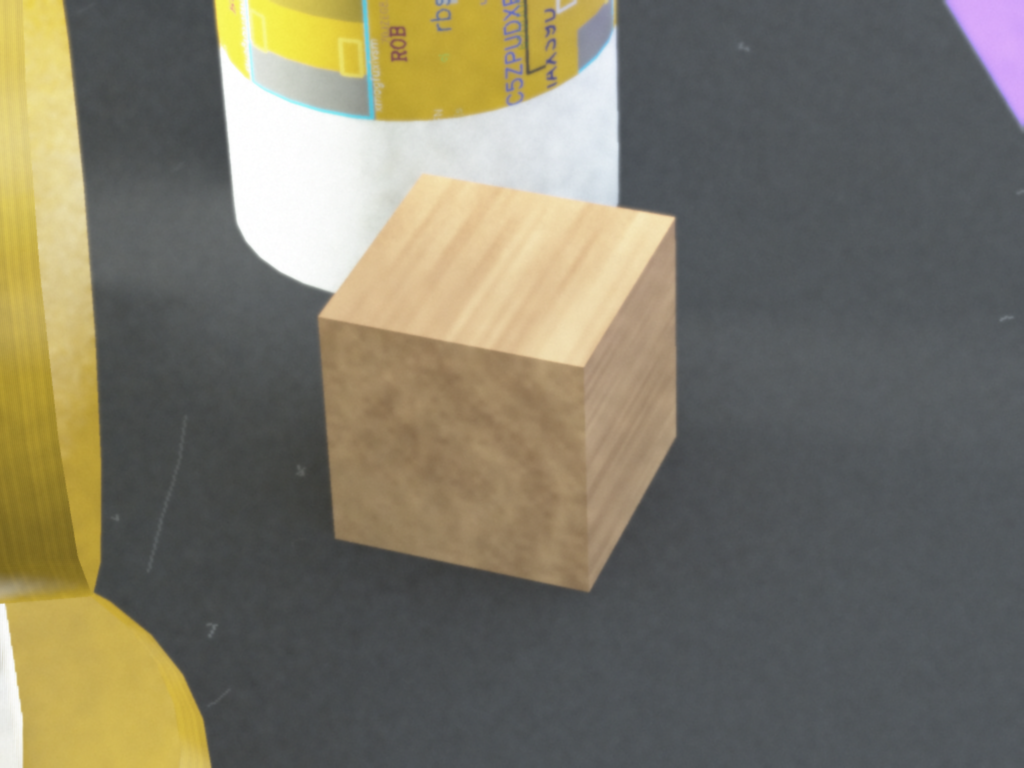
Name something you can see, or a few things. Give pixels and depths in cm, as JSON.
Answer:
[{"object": "cube", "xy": [501, 379], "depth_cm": 56.0}]

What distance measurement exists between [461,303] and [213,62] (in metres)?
0.177

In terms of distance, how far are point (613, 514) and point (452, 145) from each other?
3.38 inches

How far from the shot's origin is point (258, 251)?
667 millimetres

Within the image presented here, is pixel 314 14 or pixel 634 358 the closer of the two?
pixel 634 358

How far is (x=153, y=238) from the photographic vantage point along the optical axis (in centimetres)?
67.3

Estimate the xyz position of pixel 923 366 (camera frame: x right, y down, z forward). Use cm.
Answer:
(7.5, -0.3, 63.0)

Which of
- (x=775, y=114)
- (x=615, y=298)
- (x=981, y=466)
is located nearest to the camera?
(x=615, y=298)

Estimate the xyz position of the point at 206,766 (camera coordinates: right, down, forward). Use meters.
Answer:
(-0.044, 0.056, 0.500)

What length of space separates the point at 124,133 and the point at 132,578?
14.6 centimetres

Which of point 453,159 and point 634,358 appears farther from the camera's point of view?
point 453,159

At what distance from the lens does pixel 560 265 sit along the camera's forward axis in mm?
577

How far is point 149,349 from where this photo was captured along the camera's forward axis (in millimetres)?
642

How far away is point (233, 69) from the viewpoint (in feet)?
2.124

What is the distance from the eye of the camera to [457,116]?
629 millimetres

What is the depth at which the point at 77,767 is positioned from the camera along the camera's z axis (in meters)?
0.496

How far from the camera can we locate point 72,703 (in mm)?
507

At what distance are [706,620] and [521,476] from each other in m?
0.039
